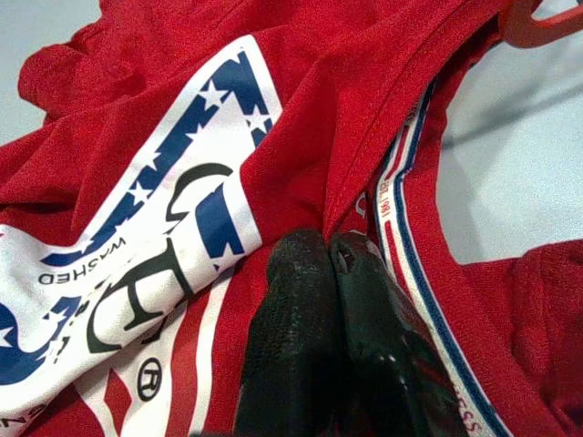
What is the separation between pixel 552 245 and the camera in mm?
102

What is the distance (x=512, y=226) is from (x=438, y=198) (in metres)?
0.023

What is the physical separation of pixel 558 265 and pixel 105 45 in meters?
0.269

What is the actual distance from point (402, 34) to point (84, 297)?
0.148 meters

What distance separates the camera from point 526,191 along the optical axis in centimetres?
11.3

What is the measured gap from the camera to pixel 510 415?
75 mm

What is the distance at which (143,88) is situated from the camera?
20.7 centimetres

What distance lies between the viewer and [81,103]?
212 mm

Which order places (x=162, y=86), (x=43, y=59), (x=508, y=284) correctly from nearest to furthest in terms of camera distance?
1. (x=508, y=284)
2. (x=162, y=86)
3. (x=43, y=59)

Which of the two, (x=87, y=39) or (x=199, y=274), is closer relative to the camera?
(x=199, y=274)

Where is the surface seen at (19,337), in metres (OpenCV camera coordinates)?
(-0.102, 0.044, 0.138)

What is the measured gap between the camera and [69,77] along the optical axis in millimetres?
218

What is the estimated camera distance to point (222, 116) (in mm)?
149

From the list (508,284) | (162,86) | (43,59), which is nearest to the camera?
(508,284)

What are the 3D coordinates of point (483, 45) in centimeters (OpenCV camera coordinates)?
(6.4, -5.9, 12.2)

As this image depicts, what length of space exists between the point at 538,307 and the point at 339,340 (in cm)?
6.4

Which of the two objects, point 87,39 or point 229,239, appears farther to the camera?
point 87,39

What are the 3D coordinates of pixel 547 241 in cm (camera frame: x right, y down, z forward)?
(7.2, 0.6, 10.4)

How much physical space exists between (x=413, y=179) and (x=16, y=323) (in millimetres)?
156

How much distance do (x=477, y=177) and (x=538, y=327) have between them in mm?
49

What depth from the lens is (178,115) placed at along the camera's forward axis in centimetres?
15.3

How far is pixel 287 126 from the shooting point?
0.380ft

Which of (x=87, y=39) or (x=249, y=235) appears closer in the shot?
(x=249, y=235)
